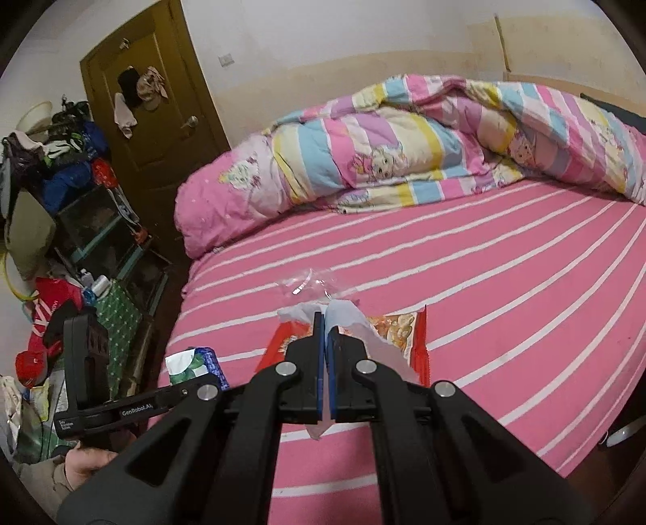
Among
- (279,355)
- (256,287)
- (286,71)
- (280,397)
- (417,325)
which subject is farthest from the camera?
(286,71)

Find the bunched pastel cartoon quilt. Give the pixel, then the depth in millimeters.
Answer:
(404, 150), 518 millimeters

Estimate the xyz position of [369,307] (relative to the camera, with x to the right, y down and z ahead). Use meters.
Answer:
(0.063, 0.067, 0.342)

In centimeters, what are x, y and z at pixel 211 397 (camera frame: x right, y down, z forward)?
(-3.6, 4.4, 6.5)

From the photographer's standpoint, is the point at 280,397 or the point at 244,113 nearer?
the point at 280,397

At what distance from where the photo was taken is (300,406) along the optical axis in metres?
0.068

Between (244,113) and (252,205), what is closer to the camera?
(252,205)

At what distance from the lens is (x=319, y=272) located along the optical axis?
0.430 metres

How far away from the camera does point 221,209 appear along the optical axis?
1.901ft

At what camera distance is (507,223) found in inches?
15.39

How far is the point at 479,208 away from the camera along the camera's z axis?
45.5cm

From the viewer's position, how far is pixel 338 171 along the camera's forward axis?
54.9 centimetres

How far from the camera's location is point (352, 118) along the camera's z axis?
1.939 ft

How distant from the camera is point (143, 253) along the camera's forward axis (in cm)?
144.8

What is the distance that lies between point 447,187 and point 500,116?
24.4 cm

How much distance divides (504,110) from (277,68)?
1.384 meters

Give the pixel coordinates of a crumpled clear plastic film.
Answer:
(311, 283)

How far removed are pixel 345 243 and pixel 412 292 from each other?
0.184m

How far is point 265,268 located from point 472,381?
0.405 meters
